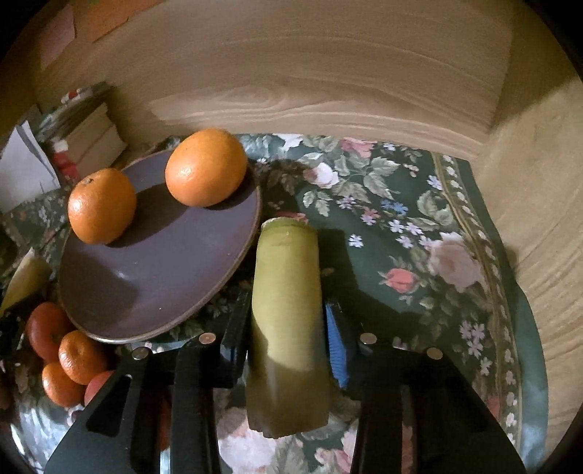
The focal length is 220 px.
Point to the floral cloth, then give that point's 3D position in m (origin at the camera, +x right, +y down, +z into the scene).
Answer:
(418, 255), at (0.094, 0.009, 0.138)

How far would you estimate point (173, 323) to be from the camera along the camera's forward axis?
0.101 meters

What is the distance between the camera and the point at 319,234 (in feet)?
0.507

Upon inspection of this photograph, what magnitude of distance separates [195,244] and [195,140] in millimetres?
74

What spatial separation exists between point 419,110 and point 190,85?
0.260 m

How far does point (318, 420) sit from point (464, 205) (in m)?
0.229

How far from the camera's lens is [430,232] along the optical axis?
0.507 feet

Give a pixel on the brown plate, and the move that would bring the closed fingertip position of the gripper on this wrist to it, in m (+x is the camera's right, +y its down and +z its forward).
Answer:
(164, 274), offset (-0.083, -0.015, 0.006)

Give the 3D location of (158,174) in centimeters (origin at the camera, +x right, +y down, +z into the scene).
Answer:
(-13.0, -6.9, 19.7)

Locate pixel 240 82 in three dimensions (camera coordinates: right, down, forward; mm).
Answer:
(-48, -173, 196)

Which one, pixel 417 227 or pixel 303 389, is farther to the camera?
pixel 417 227

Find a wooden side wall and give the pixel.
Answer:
[539,218]

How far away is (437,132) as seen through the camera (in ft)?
0.629

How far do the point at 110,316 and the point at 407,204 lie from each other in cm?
25.2

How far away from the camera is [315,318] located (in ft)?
0.296

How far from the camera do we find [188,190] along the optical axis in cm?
13.9

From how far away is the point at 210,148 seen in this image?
5.29 inches

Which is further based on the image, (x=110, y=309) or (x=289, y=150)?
(x=289, y=150)

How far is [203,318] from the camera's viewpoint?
0.122 m

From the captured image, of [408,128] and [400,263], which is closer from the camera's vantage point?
[400,263]
